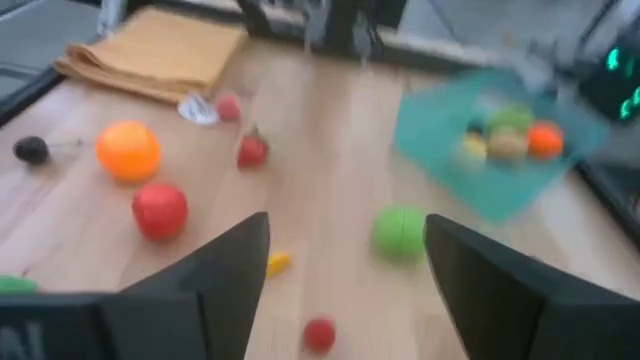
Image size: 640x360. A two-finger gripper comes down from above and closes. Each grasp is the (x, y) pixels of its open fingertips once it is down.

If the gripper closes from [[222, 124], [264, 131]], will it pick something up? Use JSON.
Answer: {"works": false, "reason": "misses"}

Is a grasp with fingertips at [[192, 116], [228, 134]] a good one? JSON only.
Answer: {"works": false, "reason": "misses"}

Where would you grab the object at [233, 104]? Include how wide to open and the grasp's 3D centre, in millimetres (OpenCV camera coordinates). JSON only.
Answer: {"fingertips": [[205, 109], [250, 116]], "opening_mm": 56, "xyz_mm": [-116, -81, 413]}

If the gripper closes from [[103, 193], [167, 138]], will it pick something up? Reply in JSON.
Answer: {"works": true}

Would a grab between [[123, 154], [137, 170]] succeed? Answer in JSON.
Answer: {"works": false, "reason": "too_narrow"}

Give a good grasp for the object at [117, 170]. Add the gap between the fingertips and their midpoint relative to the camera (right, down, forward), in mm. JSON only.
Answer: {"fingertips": [[88, 171], [172, 153]], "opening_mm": 74, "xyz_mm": [-182, -14, 315]}

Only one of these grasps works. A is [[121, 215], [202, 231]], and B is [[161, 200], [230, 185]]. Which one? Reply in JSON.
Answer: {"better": "A", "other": "finger_hits_object"}

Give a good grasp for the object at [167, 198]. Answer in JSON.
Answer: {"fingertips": [[124, 232], [201, 212]]}

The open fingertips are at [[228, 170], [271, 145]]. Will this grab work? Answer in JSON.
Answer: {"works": true}

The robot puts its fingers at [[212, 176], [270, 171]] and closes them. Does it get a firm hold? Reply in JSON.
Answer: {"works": false, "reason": "misses"}

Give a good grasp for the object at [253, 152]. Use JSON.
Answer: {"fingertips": [[228, 155], [277, 158]]}

